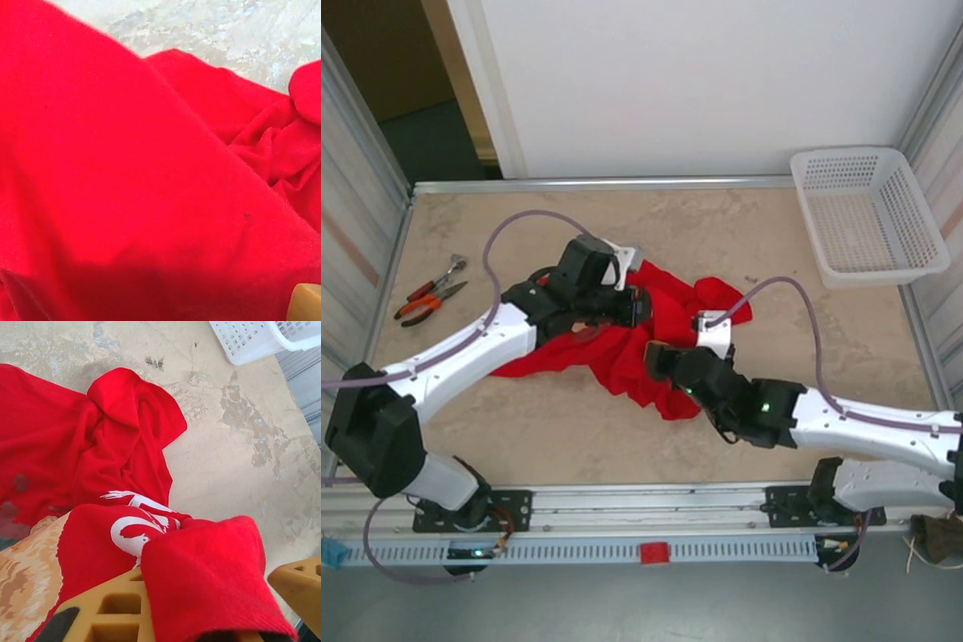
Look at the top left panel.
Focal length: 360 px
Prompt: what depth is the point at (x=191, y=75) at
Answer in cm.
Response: 35.2 cm

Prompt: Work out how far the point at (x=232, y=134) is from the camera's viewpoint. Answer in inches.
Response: 11.9 in

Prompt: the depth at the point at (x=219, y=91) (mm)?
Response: 339 mm

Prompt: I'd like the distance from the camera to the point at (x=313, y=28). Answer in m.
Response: 0.367 m

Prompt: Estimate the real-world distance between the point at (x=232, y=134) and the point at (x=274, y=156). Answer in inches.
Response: 2.1 in

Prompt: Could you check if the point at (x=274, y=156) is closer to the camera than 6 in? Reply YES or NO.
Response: NO

